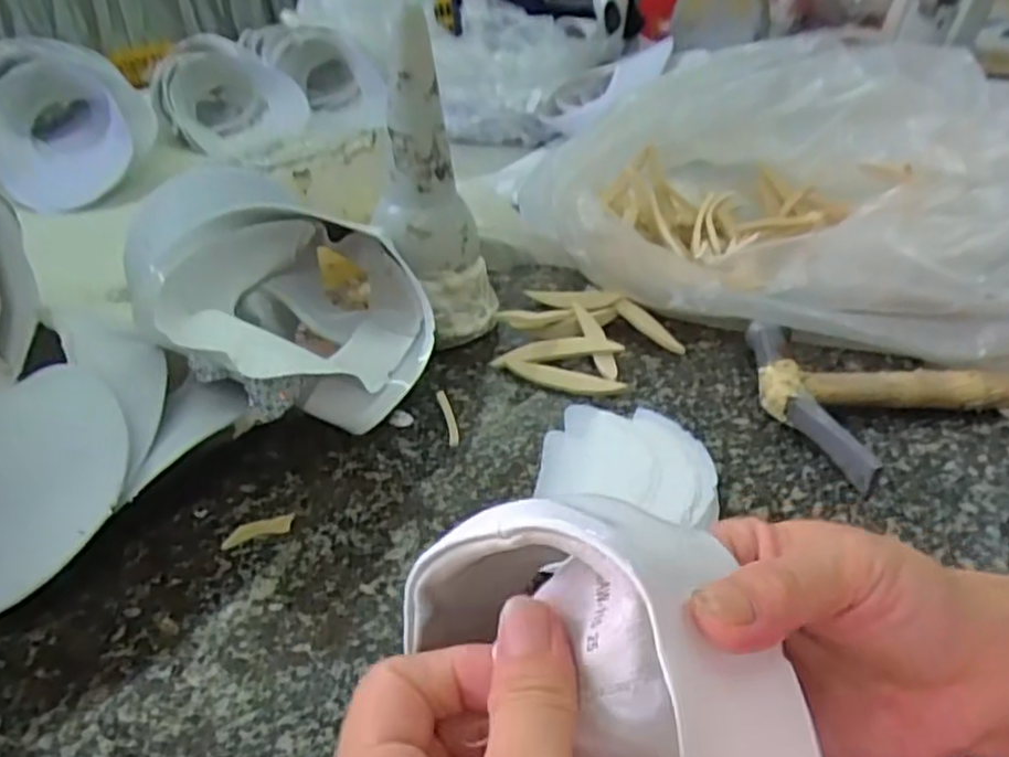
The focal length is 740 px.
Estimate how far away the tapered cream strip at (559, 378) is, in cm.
45.9
